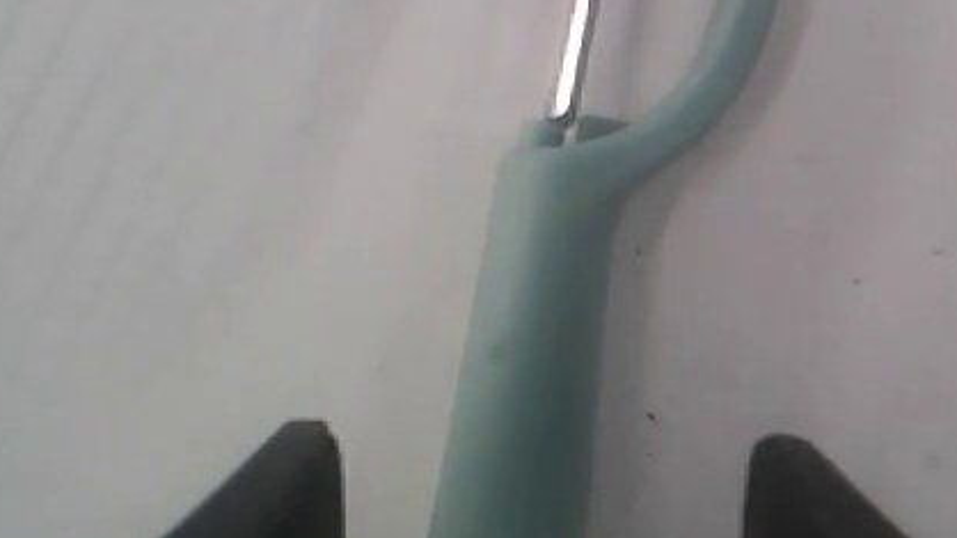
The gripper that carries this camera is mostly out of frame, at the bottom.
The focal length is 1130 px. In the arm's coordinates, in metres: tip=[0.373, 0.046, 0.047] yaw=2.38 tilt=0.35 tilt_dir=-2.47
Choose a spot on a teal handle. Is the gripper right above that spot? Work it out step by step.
Teal handle: at (532, 408)
Where the gripper would land: (529, 467)
Error right in the picture ~ 0.000 m
Error up in the picture ~ 0.007 m
Picture right, in the arm's axes = (cos(yaw), sin(yaw)) = (cos(2.38), sin(2.38)) = (-0.724, 0.690)
Picture up, in the arm's axes = (-sin(yaw), cos(yaw)) = (-0.690, -0.724)
Move = error right * picture right + error up * picture up = 0.000 * (-0.724, 0.690) + 0.007 * (-0.690, -0.724) = (-0.005, -0.005) m
Goal = tip + move = (0.373, 0.046) + (-0.005, -0.005) = (0.368, 0.041) m
Length of the move = sqrt((-0.005)**2 + (-0.005)**2) = 0.007 m
Lined up (within 0.02 m)? 0.007 < 0.02, so yes
